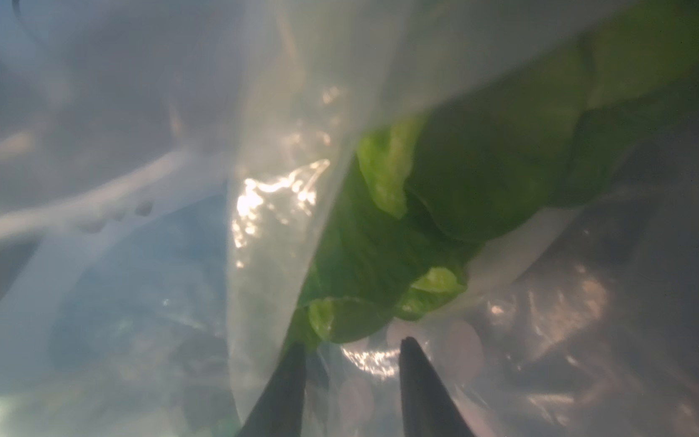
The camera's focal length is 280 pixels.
Question: Find the distance between the spot at (599,425) and the camera.
Answer: 10.7 centimeters

Question: Please give distance of the spot at (278,384) from the spot at (590,393).
Answer: 11.1 centimeters

Question: Tell me the distance from the camera to the spot at (418,392).
Answer: 7.7 centimeters

Question: How far apart, point to point, are the spot at (561,347) and the spot at (599,425)?
Answer: 2.4 centimeters

Question: How far is the spot at (656,235) away from the spot at (507,406)?
Answer: 9.3 centimeters

Question: Is the spot at (590,393) further back in the scene than the spot at (656,235)?
Answer: Yes

Question: Work out how far the spot at (507,406) is from the camera's viewpoint.
Answer: 13.6 centimeters

Question: Which is the more faraway one, the spot at (561,347) or the spot at (278,384)?
Answer: The spot at (561,347)

